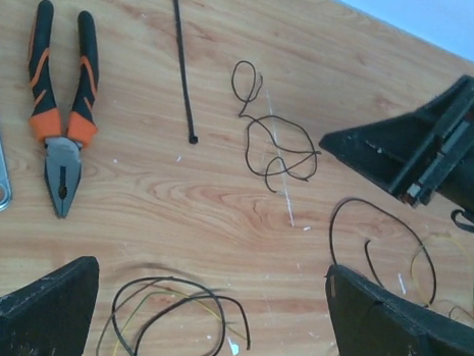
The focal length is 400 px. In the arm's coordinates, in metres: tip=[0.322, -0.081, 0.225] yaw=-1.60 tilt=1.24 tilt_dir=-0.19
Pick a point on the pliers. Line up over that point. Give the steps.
Pliers: pixel (64, 145)
Where the gripper would land: (109, 313)
Gap right in the image ~ -0.054 m
Gap up in the image ~ 0.135 m
Image right, in the arm's axes = (cos(yaw), sin(yaw)) = (cos(-1.60), sin(-1.60)) = (-0.029, -1.000)
Image up, in the arm's axes = (-sin(yaw), cos(yaw)) = (1.000, -0.029)
Move = gap right * image right + gap up * image up = -0.054 * (-0.029, -1.000) + 0.135 * (1.000, -0.029) = (0.137, 0.050) m
Goal = tip + move = (0.322, -0.081) + (0.137, 0.050) = (0.459, -0.031) m
Length of the move = sqrt(0.137**2 + 0.050**2) = 0.146 m
Lined up before moving (within 0.02 m)? 0.146 >= 0.02, so no
